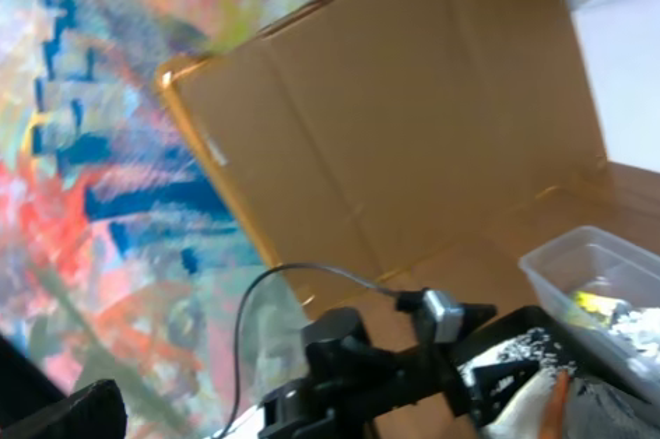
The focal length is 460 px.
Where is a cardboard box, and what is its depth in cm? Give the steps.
Location: (392, 118)
Opposite edges: (221, 192), (577, 47)
Size in pixels = sqrt((577 - 221)**2 + (192 - 47)**2) = 384 px
Actual size ~ 82.9 cm
Distance = focal length * actual size / size in pixels = 460 * 82.9 / 384 = 99.3 cm
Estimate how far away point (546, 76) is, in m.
0.983
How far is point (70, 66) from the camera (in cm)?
85.5
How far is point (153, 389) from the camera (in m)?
1.120
